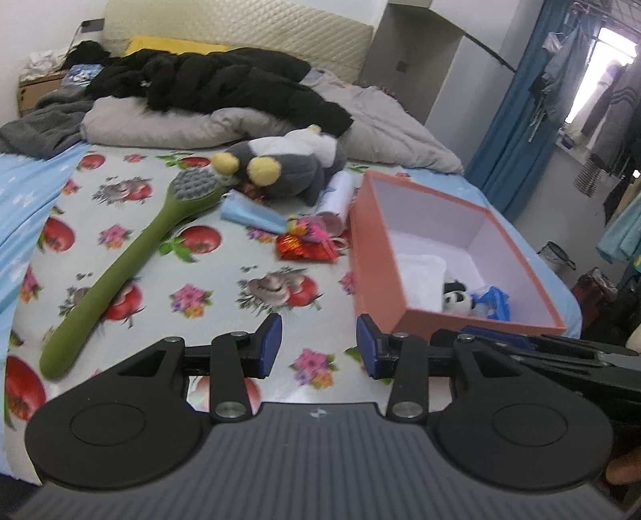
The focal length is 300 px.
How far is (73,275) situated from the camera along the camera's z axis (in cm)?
31.6

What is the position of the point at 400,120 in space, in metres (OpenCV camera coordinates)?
(0.355, -0.578, 1.195)

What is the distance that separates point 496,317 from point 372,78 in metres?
2.147

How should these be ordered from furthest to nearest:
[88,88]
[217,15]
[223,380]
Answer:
[217,15] → [88,88] → [223,380]

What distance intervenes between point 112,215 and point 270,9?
1.804m

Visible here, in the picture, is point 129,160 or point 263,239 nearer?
point 263,239

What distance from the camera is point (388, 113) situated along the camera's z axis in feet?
3.989

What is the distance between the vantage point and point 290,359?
13.55 inches

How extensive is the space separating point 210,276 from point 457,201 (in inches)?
19.70

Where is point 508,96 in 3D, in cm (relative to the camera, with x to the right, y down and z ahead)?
(159.8, -131.4, 190.9)

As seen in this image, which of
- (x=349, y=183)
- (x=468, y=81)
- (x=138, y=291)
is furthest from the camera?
(x=468, y=81)

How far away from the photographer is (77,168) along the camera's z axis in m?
0.461

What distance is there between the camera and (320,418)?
0.184 ft

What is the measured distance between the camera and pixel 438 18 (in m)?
1.400

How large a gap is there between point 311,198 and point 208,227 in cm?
22.6

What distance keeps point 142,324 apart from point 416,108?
7.490ft

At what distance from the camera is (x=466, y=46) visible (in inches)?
60.52

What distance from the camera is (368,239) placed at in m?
0.449

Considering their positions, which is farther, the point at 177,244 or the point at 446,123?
the point at 446,123

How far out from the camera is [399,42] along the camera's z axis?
1.841m

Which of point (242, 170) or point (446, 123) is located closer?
point (242, 170)

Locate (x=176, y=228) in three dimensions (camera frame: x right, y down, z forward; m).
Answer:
(-0.238, -0.039, 0.458)

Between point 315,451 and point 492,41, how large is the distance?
2501 mm
